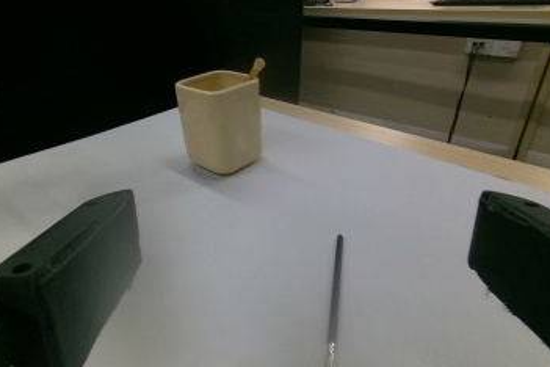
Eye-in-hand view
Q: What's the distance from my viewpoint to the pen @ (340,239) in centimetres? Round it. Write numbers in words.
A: thirty-two centimetres
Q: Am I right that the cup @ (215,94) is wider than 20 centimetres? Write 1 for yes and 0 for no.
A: 0
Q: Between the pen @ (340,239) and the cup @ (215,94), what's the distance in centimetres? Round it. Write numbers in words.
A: twenty centimetres
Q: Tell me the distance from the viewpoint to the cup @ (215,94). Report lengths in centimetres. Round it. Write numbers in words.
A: thirty-seven centimetres
